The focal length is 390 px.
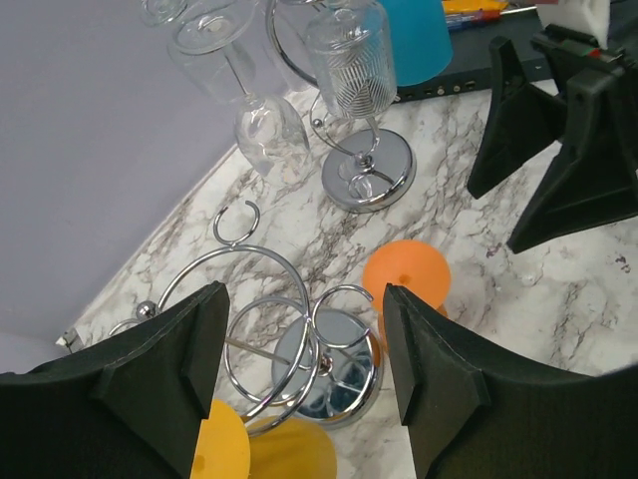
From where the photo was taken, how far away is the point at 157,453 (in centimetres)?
8.7

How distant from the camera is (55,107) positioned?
1.769 ft

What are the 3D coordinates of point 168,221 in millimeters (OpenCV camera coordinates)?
(-290, -44, 737)

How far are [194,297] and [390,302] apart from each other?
6.7cm

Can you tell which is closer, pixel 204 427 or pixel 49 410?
pixel 49 410

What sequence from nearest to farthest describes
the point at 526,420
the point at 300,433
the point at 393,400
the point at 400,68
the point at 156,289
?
the point at 526,420, the point at 300,433, the point at 400,68, the point at 393,400, the point at 156,289

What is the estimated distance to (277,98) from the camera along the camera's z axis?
376 millimetres

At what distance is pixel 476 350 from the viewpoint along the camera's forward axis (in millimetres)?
84

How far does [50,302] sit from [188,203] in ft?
0.97

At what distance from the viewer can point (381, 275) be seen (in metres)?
0.34

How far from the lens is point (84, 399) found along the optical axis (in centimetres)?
6.1

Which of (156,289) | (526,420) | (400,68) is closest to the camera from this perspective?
(526,420)

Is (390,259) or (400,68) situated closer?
(390,259)

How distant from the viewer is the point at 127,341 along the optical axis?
0.295ft

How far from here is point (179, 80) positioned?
0.64 m

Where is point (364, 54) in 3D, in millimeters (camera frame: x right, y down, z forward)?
(33, -147, 301)

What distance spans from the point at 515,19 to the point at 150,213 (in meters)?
0.69

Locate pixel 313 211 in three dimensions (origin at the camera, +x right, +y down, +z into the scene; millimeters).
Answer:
(-14, -53, 619)

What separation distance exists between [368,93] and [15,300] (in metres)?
0.67

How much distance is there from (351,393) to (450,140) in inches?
15.23

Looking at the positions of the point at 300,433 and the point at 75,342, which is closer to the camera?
the point at 300,433

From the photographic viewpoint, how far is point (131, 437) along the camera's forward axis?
7.5cm

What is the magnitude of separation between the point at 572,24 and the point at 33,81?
60.4cm
